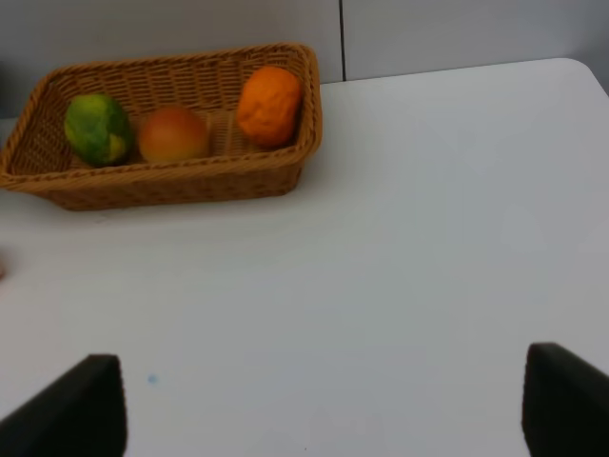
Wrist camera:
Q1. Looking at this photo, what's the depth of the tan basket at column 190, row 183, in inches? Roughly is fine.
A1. Maybe 20 in.

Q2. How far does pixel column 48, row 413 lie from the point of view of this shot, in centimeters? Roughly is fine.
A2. The depth is 9 cm.

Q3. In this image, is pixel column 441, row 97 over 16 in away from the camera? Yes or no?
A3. Yes

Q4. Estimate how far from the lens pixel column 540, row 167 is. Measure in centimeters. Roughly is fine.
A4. That's 54 cm.

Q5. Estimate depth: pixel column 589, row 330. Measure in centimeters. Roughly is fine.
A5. 42 cm from the camera.

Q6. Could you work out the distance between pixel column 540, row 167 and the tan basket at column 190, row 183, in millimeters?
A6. Looks like 324 mm.

